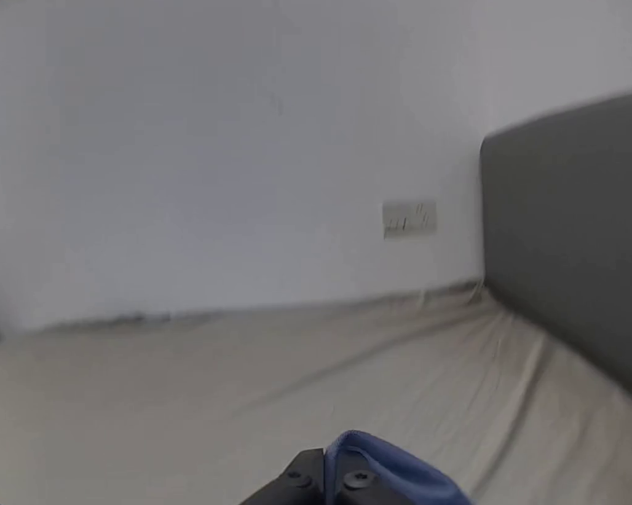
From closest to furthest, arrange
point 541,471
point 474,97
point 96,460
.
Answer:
point 541,471
point 96,460
point 474,97

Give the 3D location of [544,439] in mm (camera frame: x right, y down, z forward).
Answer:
(321, 254, 369)

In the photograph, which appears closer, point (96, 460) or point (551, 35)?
point (96, 460)

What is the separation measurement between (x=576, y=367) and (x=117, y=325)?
1412 mm

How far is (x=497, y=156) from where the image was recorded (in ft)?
2.96

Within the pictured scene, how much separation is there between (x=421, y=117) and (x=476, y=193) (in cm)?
30.8

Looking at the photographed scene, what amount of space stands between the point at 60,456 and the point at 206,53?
119.6cm

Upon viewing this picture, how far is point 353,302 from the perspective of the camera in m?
1.12

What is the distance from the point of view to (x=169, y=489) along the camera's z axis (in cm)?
37.8

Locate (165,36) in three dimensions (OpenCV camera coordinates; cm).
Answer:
(-54.2, -78.6, 104.1)

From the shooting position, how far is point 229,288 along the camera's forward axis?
1.17 metres

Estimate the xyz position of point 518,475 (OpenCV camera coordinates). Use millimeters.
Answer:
(251, 270, 321)

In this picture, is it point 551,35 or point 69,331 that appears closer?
point 551,35

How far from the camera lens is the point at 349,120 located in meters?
1.07

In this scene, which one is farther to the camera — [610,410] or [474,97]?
[474,97]

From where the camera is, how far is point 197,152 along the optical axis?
1.11 m

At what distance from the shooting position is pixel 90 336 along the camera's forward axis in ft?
3.50

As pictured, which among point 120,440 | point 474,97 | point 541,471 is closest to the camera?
point 541,471

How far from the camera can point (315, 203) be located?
1118mm

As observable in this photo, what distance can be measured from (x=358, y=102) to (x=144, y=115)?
72.9 centimetres

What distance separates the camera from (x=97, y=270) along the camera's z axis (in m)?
1.18

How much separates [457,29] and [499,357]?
1065 mm

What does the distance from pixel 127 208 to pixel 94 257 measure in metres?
0.24
